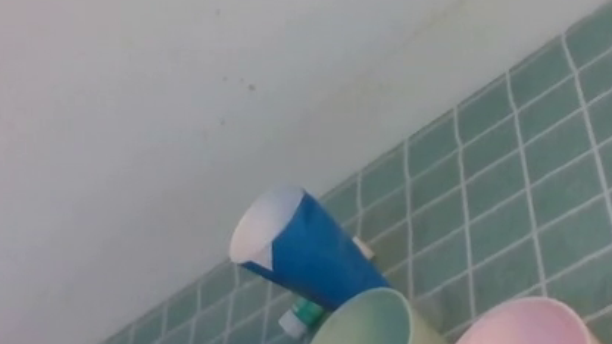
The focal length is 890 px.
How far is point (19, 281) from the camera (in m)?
0.724
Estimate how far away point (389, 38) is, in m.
0.578
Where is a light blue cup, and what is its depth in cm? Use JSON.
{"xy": [286, 240], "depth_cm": 49.2}
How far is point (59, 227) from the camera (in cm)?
68.7
